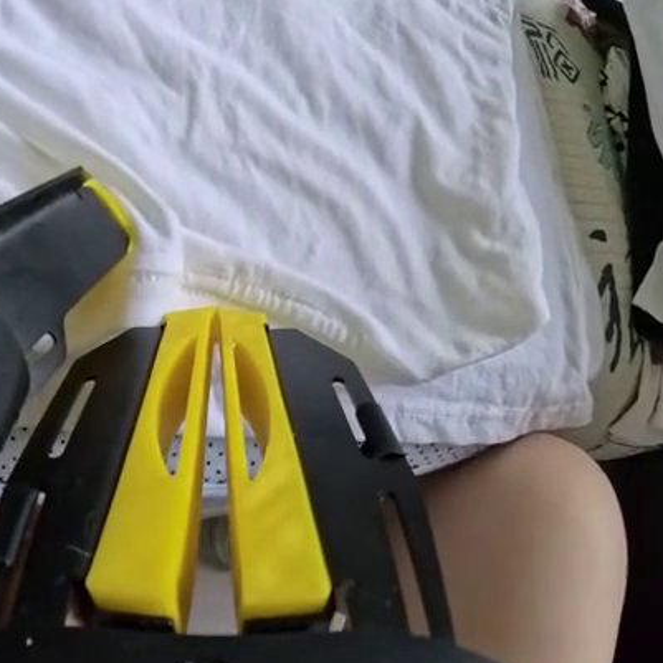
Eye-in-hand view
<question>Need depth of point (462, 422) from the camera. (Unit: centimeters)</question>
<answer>25.8</answer>
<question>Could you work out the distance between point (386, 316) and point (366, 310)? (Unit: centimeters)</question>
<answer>1.0</answer>
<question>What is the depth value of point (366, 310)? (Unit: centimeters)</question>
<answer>21.9</answer>
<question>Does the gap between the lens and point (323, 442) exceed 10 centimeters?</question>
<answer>no</answer>
